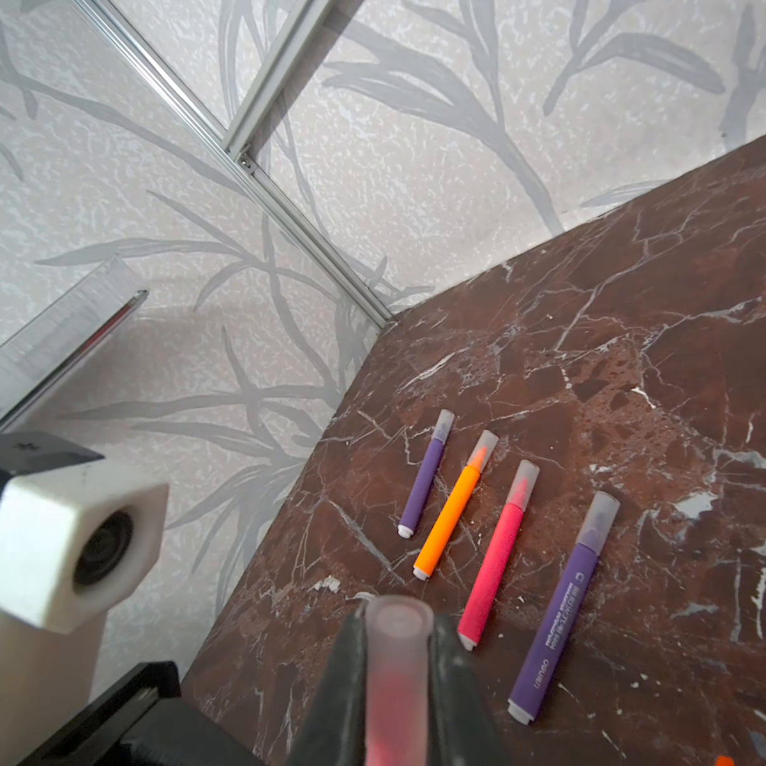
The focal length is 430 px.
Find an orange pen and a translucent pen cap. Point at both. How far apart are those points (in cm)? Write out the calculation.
Orange pen: pixel (443, 528), depth ≈ 36.7 cm
Translucent pen cap: pixel (600, 514), depth ≈ 27.6 cm
Gap across the image ≈ 9.7 cm
Depth gap = 36.7 - 27.6 = 9.1 cm
Straight-line distance = √(gap across the image² + depth gap²) = √(9.7² + 9.1²) = 13.3 cm
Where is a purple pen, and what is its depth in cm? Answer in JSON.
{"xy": [537, 671], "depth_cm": 24.4}
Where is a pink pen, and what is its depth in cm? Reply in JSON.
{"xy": [486, 586], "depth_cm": 30.2}
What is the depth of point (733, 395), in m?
0.274
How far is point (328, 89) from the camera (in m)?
0.607
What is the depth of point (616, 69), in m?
0.453
